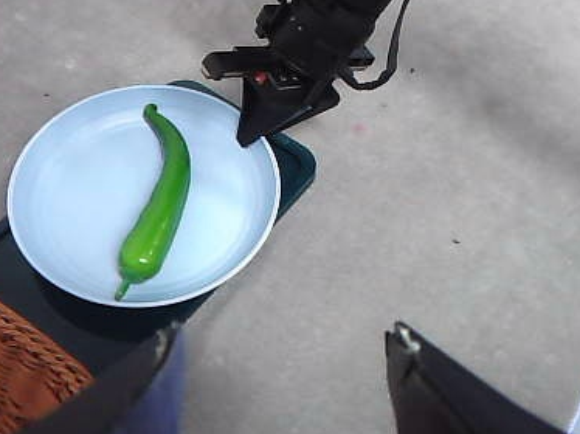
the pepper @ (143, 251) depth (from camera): 20 inches.
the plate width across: 8 inches.
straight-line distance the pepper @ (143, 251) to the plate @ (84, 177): 4 inches.
